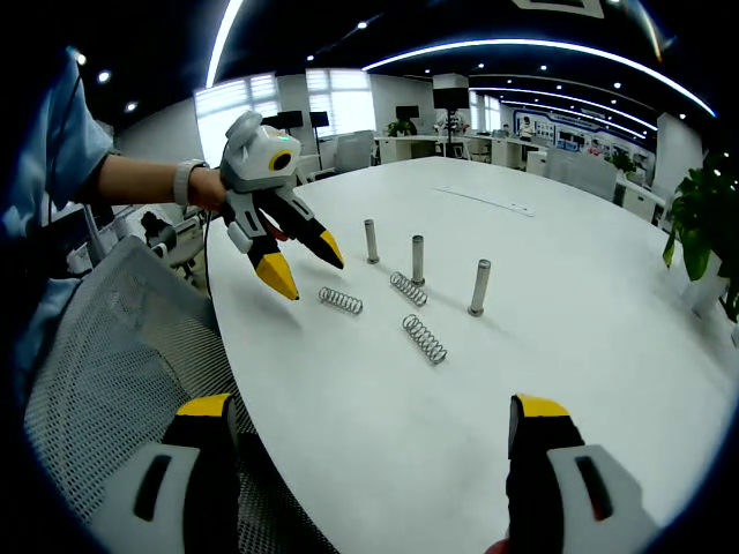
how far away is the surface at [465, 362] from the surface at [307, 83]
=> 532.4 centimeters
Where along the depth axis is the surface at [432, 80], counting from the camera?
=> 471.0 centimeters
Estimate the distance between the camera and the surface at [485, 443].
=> 12.9 centimeters
